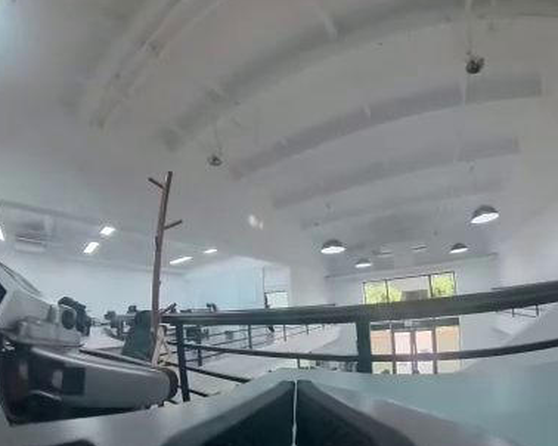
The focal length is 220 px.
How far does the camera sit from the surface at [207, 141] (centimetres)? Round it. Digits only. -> 359
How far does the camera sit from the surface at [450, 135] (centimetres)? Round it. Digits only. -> 322
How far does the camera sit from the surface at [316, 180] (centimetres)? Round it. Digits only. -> 470
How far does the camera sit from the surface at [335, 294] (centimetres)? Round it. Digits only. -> 563
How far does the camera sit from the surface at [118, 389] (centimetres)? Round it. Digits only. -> 10
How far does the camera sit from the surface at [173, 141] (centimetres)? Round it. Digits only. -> 343
